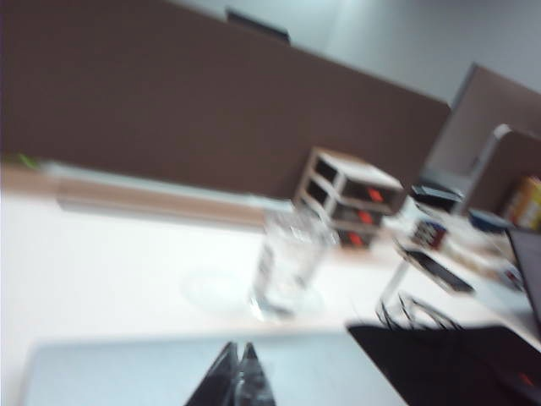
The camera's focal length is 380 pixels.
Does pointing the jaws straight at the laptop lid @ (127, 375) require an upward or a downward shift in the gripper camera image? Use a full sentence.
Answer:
In the wrist camera image, pointing straight at the laptop lid @ (127, 375) requires the gripper to move down.
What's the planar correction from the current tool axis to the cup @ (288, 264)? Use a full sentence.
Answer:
Aligning the claw with the cup @ (288, 264) in the gripper's own frame takes 1.9 cm to the right and 19.1 cm down.
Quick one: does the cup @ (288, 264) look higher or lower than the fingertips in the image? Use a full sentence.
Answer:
In the image, the cup @ (288, 264) appears higher than the fingertips.
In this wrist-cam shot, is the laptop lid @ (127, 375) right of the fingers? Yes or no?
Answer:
no
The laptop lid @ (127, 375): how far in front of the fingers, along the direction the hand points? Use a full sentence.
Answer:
Projected onto the approach axis, the distance from the fingertips to the laptop lid @ (127, 375) comes to 13.4 cm.
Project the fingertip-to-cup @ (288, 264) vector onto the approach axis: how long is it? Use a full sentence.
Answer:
Ignoring sideways offset, the cup @ (288, 264) is ahead of the fingertips along the gripper's axis by 28.3 cm.
